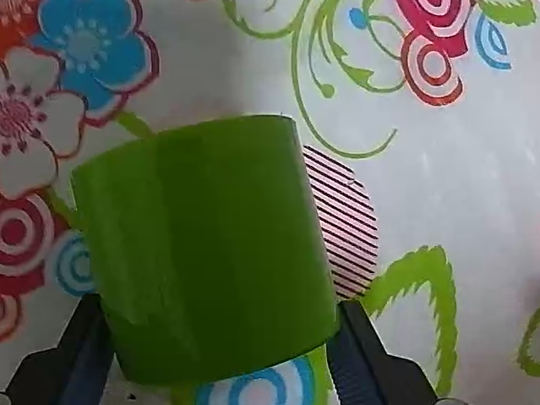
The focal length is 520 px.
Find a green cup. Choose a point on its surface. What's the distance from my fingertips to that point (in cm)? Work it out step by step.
Where the fingertips would meet: pixel (215, 308), depth ≈ 13.1 cm
Green cup: pixel (204, 252), depth ≈ 9.1 cm
Ahead = object depth - fingertip depth = 9.1 - 13.1 = -4.0 cm
Right of the fingertips ≈ -0.2 cm
Down from the fingertips ≈ -2.1 cm
Straight-line distance = √(ahead² + right² + down²) = √((-4.0)² + (-0.2)² + (-2.1)²) = 4.5 cm
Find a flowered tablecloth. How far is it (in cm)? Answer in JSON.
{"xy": [128, 24], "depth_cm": 15.2}
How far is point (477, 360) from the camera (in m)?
0.17
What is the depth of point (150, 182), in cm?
9.4
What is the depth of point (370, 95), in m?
0.18
